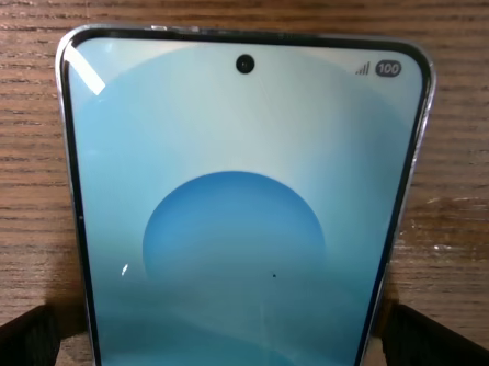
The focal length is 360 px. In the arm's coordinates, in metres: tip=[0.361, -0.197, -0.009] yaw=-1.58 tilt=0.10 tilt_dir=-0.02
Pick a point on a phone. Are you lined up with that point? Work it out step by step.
Phone: at (243, 132)
Spot straight below the gripper: (220, 324)
Gap right in the image ≈ 0.005 m
Gap up in the image ≈ 0.052 m
Image right, in the arm's axes = (cos(yaw), sin(yaw)) = (cos(-1.58), sin(-1.58)) = (-0.009, -1.000)
Image up, in the arm's axes = (-sin(yaw), cos(yaw)) = (1.000, -0.009)
Move = gap right * image right + gap up * image up = 0.005 * (-0.009, -1.000) + 0.052 * (1.000, -0.009) = (0.052, -0.005) m
Goal = tip + move = (0.361, -0.197) + (0.052, -0.005) = (0.413, -0.202) m
Distance to move = sqrt(0.052^2 + (-0.005)^2) = 0.052 m
Lined up (within 0.02 m)? 0.052 >= 0.02, so no
